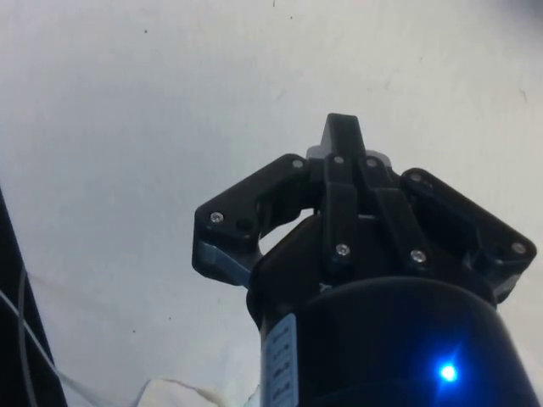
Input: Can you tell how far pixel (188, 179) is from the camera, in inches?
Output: 21.5 inches.
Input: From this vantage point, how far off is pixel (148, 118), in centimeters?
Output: 50.5 centimeters.
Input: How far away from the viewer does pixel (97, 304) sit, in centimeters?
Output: 66.0 centimeters.
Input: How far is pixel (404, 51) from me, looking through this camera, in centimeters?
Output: 46.3 centimeters.
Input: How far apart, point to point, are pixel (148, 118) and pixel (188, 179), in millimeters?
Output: 77 millimeters.
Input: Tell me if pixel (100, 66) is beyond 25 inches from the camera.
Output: No.
